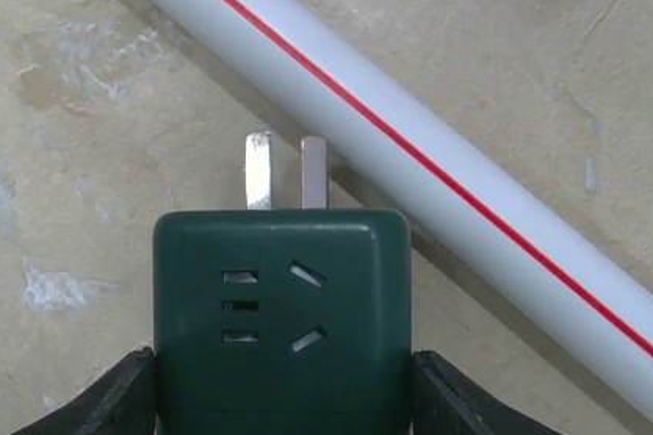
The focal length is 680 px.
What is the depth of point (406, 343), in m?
0.146
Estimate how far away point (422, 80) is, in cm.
19.6
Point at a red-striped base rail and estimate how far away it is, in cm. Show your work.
Location: (436, 171)
Edge pixels: (395, 199), (453, 130)
Size in the image = √((453 − 395)² + (199 − 130)²) = 90 px
Real size ≈ 2.3 cm
Distance from the camera = focal length × real size ÷ size in the image = 680 × 2.3 ÷ 90 = 17.4 cm
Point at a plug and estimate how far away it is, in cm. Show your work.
Location: (281, 332)
Edge pixels: (154, 304), (409, 304)
Size in the image = 409 − 154 = 255 px
Real size ≈ 5.5 cm
Distance from the camera = focal length × real size ÷ size in the image = 680 × 5.5 ÷ 255 = 14.7 cm
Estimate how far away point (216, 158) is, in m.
0.203
